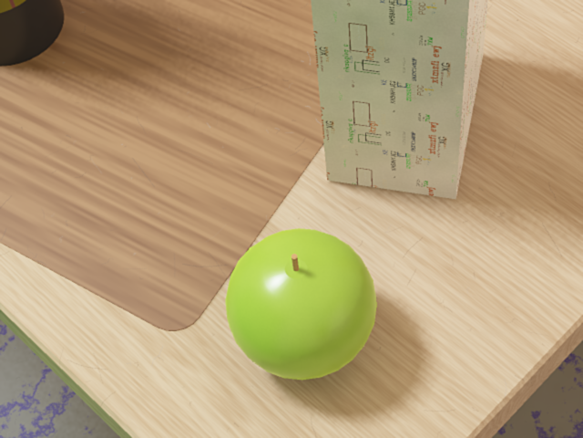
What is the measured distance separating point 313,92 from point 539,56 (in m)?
0.118

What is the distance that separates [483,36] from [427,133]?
0.086 m

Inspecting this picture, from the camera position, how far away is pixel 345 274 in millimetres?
515

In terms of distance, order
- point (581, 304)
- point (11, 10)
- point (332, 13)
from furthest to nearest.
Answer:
1. point (11, 10)
2. point (581, 304)
3. point (332, 13)

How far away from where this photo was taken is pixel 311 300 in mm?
506

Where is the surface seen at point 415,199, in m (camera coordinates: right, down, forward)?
(0.060, -0.009, 0.597)

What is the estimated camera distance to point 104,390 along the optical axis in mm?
556

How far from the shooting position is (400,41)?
505 millimetres

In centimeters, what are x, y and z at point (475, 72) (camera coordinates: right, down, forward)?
(8.9, -7.1, 59.8)

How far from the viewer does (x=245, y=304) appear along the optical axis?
0.515 m

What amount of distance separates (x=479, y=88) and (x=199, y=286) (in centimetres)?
17.7

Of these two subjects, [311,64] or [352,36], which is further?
[311,64]

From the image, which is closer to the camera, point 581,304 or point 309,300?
point 309,300

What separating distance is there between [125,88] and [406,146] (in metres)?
0.165

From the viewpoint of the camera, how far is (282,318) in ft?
1.661

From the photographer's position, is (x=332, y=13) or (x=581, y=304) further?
(x=581, y=304)

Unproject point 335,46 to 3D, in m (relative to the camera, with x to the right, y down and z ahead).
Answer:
(0.019, -0.072, 0.518)

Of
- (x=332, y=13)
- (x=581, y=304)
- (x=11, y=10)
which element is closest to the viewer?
(x=332, y=13)

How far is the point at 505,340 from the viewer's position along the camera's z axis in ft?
1.817

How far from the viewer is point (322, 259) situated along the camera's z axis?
0.515m

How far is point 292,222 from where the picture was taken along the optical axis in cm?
59.6

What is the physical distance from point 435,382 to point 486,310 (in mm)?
43

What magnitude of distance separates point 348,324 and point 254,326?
0.039 meters
